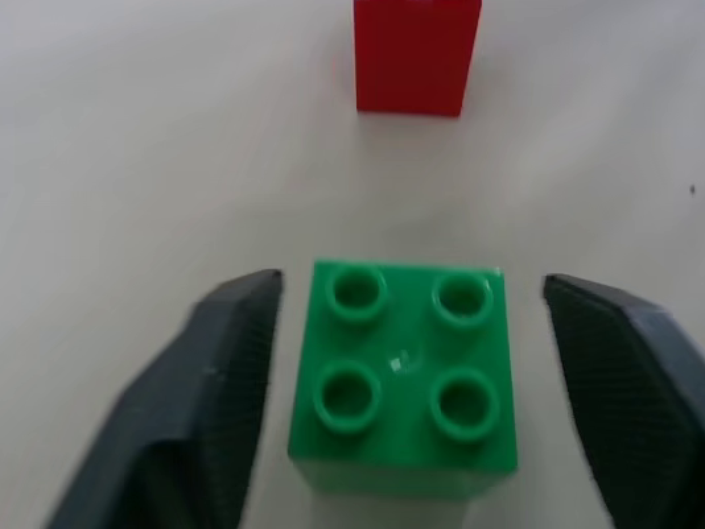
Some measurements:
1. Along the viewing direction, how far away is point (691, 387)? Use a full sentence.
From the lens, point (691, 387) is about 61 mm away.
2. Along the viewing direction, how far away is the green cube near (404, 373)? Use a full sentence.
From the lens, the green cube near (404, 373) is about 83 mm away.
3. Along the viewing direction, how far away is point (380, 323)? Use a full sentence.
From the lens, point (380, 323) is about 88 mm away.
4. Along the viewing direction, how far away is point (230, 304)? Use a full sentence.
From the lens, point (230, 304) is about 79 mm away.
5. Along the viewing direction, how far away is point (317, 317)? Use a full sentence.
From the lens, point (317, 317) is about 89 mm away.
